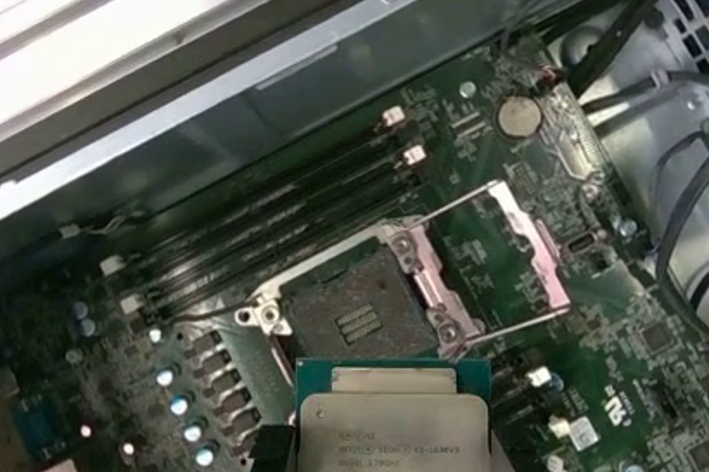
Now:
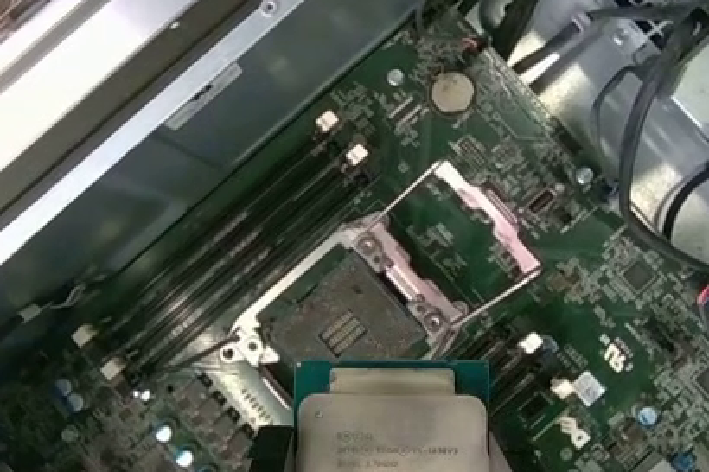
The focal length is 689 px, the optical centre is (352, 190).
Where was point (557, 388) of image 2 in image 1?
[555, 426]
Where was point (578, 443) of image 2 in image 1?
out of view
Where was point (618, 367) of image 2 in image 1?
[616, 420]
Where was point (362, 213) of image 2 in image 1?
[404, 212]
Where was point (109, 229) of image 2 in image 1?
[163, 169]
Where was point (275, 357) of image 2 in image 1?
[289, 330]
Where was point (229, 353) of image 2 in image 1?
[244, 316]
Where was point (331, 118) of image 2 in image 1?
[398, 114]
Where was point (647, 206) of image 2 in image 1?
[681, 272]
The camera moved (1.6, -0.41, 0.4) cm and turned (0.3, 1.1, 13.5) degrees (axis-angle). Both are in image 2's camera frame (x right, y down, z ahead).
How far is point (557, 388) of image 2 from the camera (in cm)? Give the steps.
In image 1: (555, 426)
Lens distortion: small
Without the rotation = (555, 426) rotated by (-0.3, -1.1, -13.5) degrees = (591, 376)
Parallax in x = 591 − 557 = 34 px
Pixels from centre = 591 − 352 = 239 px
Depth = (focal length × move right − pixels from centre × move ahead) ÷ parallax = (689 × 1.6 − 239 × 0.4) ÷ 34 = (1102.4 − 95.6) ÷ 34 = 1006.8 ÷ 34 = 29.6 cm
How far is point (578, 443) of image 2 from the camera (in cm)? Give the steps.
In image 1: out of view, so can't triangulate
Depth by eye ≈ 31.6 cm
